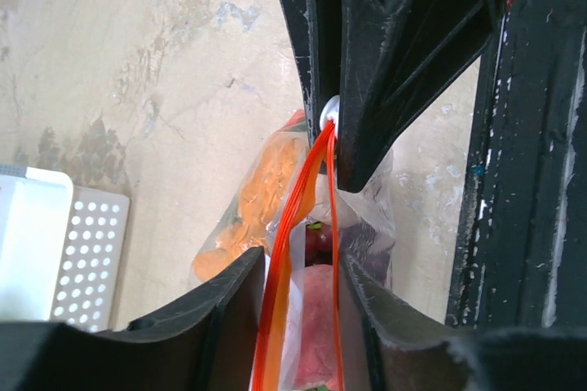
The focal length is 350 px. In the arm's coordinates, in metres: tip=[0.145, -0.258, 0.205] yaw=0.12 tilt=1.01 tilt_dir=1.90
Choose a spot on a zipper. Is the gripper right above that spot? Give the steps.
Zipper: pixel (293, 212)
Where the gripper would land: (300, 255)
Error right in the image ≈ 0.007 m
Error up in the image ≈ 0.016 m
Image right, in the arm's axes = (cos(yaw), sin(yaw)) = (cos(0.12), sin(0.12)) = (0.993, 0.120)
Image up, in the arm's axes = (-sin(yaw), cos(yaw)) = (-0.120, 0.993)
Move = error right * image right + error up * image up = 0.007 * (0.993, 0.120) + 0.016 * (-0.120, 0.993) = (0.005, 0.017) m
Goal = tip + move = (0.145, -0.258) + (0.005, 0.017) = (0.150, -0.241) m
Distance to move = sqrt(0.005^2 + 0.017^2) = 0.018 m
Lined up (within 0.02 m)? 0.018 < 0.02, so yes
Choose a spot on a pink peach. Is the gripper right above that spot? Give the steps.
Pink peach: pixel (314, 326)
Where the gripper would land: (300, 255)
Error right in the image ≈ -0.003 m
Error up in the image ≈ -0.035 m
Image right, in the arm's axes = (cos(yaw), sin(yaw)) = (cos(0.12), sin(0.12)) = (0.993, 0.120)
Image up, in the arm's axes = (-sin(yaw), cos(yaw)) = (-0.120, 0.993)
Move = error right * image right + error up * image up = -0.003 * (0.993, 0.120) + (-0.035) * (-0.120, 0.993) = (0.001, -0.035) m
Goal = tip + move = (0.145, -0.258) + (0.001, -0.035) = (0.146, -0.293) m
Distance to move = sqrt(0.001^2 + (-0.035)^2) = 0.035 m
Lined up (within 0.02 m)? 0.035 >= 0.02, so no
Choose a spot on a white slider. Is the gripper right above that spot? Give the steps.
White slider: pixel (330, 108)
Where the gripper would land: (300, 255)
Error right in the image ≈ 0.020 m
Error up in the image ≈ 0.053 m
Image right, in the arm's axes = (cos(yaw), sin(yaw)) = (cos(0.12), sin(0.12)) = (0.993, 0.120)
Image up, in the arm's axes = (-sin(yaw), cos(yaw)) = (-0.120, 0.993)
Move = error right * image right + error up * image up = 0.020 * (0.993, 0.120) + 0.053 * (-0.120, 0.993) = (0.013, 0.055) m
Goal = tip + move = (0.145, -0.258) + (0.013, 0.055) = (0.158, -0.203) m
Distance to move = sqrt(0.013^2 + 0.055^2) = 0.057 m
Lined up (within 0.02 m)? 0.057 >= 0.02, so no
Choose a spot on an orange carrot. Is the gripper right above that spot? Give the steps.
Orange carrot: pixel (265, 191)
Where the gripper would land: (300, 255)
Error right in the image ≈ -0.053 m
Error up in the image ≈ 0.040 m
Image right, in the arm's axes = (cos(yaw), sin(yaw)) = (cos(0.12), sin(0.12)) = (0.993, 0.120)
Image up, in the arm's axes = (-sin(yaw), cos(yaw)) = (-0.120, 0.993)
Move = error right * image right + error up * image up = -0.053 * (0.993, 0.120) + 0.040 * (-0.120, 0.993) = (-0.057, 0.033) m
Goal = tip + move = (0.145, -0.258) + (-0.057, 0.033) = (0.088, -0.225) m
Distance to move = sqrt((-0.057)^2 + 0.033^2) = 0.066 m
Lined up (within 0.02 m)? 0.066 >= 0.02, so no
